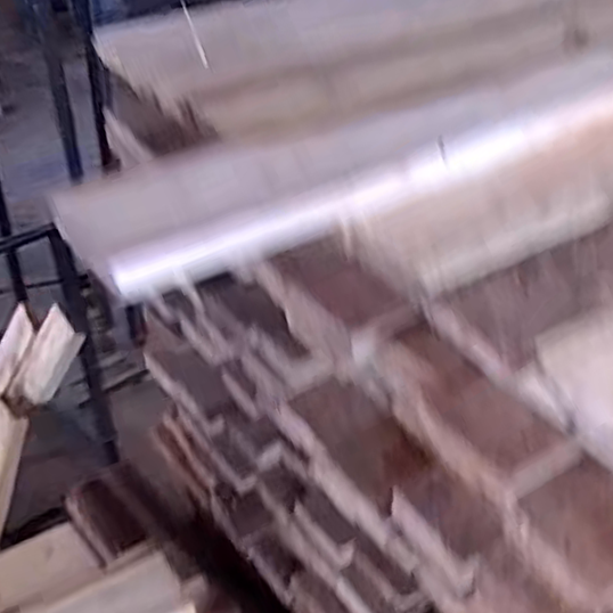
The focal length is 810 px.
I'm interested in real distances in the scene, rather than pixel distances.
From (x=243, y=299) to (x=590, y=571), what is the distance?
301 millimetres

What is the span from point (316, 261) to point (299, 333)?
0.060 metres

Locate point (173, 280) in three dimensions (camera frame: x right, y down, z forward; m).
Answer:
(-0.050, -0.010, 0.309)

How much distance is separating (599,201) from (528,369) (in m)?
0.105

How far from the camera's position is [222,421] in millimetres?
621

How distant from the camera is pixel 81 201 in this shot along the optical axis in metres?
0.333

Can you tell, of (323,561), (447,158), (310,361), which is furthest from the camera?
(323,561)

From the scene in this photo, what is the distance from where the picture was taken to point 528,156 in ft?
1.207

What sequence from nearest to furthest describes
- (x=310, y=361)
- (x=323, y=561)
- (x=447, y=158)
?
(x=447, y=158) → (x=310, y=361) → (x=323, y=561)

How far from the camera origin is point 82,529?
704mm

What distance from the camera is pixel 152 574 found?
54.4 centimetres

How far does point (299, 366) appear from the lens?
459 mm

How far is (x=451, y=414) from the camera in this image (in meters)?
0.332

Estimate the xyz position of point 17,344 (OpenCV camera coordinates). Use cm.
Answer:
(-37.5, 5.0, 106.6)

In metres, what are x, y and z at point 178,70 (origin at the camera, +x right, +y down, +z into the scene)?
(-0.104, -0.192, 0.667)

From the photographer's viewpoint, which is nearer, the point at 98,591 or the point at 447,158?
the point at 447,158

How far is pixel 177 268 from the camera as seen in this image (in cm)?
30.3

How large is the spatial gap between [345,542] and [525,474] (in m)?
0.239

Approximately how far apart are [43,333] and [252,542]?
49.4 cm

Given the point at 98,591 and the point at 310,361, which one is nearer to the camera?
the point at 310,361

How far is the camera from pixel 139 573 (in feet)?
1.804

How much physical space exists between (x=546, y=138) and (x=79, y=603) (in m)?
0.414
